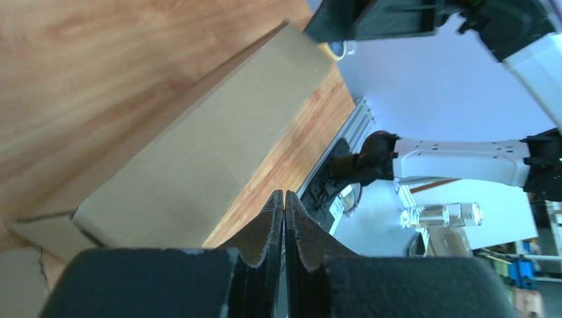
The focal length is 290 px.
- Would someone who claims the box at pixel x=151, y=198 lies left of the image centre be mistaken?
(1) yes (2) no
- 2
- Measured horizontally, which side edge of the photo is a shorter distance from the box at pixel x=151, y=198: left or right?
(1) right (2) left
- 2
